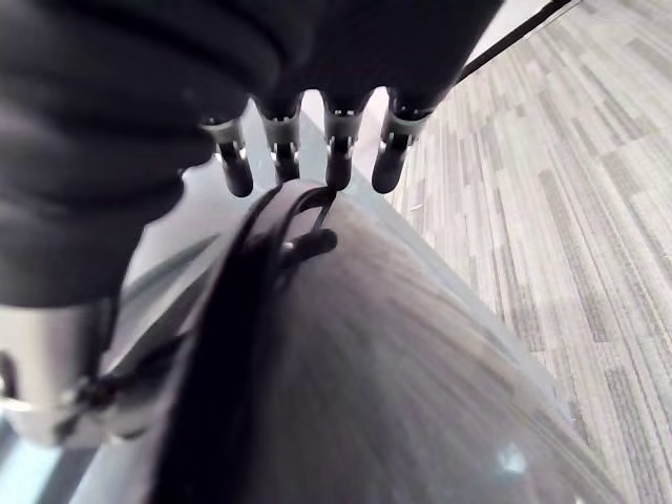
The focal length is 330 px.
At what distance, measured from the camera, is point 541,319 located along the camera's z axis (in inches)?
28.95

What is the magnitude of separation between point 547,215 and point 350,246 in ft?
3.176

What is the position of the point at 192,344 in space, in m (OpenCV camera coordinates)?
(-0.045, 0.025, 0.109)

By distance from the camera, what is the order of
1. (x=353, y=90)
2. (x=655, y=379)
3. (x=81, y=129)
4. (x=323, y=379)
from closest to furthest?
(x=81, y=129) → (x=353, y=90) → (x=323, y=379) → (x=655, y=379)

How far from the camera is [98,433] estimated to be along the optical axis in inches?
3.30

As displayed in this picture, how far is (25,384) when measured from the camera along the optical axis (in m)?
0.076

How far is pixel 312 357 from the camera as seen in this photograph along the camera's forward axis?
0.123 metres

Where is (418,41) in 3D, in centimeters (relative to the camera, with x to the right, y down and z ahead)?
(2.0, -5.0, 7.3)

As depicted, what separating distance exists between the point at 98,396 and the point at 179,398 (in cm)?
1.9

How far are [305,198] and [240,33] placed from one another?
82 millimetres

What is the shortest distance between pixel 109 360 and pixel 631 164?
44.61 inches

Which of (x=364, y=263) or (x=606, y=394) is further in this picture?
(x=606, y=394)

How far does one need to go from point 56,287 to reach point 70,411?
1.37 inches

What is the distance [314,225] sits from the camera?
0.137 metres

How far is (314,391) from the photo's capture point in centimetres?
11.5

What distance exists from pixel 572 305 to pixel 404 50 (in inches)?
32.55

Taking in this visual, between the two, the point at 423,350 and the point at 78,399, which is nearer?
the point at 78,399

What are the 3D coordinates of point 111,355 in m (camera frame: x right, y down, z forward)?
(-0.061, 0.024, 0.093)

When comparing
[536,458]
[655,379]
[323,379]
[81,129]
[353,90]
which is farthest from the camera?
[655,379]

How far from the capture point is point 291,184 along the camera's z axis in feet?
0.458

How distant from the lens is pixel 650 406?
53.3 cm

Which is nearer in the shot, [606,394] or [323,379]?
[323,379]

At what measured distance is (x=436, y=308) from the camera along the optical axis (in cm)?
18.0
